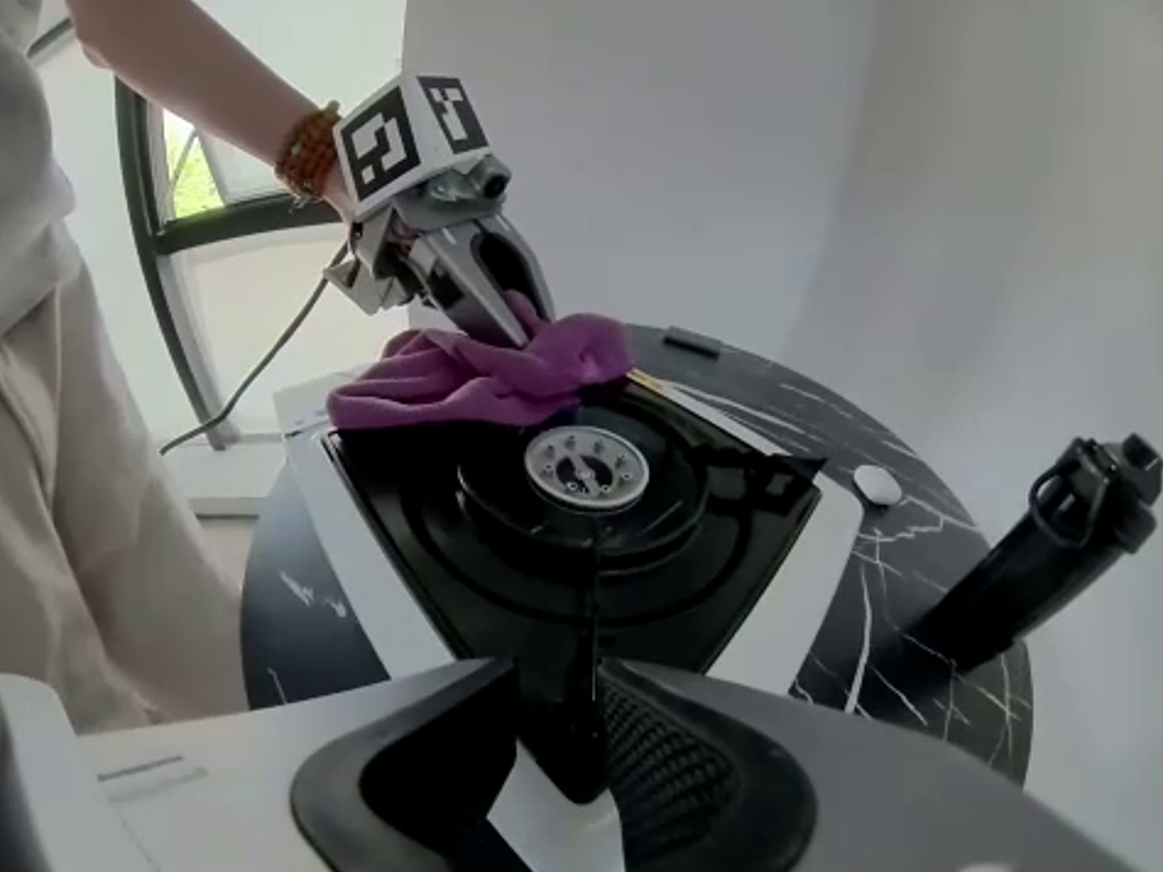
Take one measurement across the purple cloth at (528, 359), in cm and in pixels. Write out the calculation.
Actual size ≈ 16.1 cm
Endpoints: (377, 362), (629, 358)
Size in pixels = √((629 - 377)² + (362 - 358)²) = 252 px
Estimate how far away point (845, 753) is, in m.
0.043
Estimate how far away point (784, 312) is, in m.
0.904
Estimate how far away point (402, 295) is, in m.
0.240
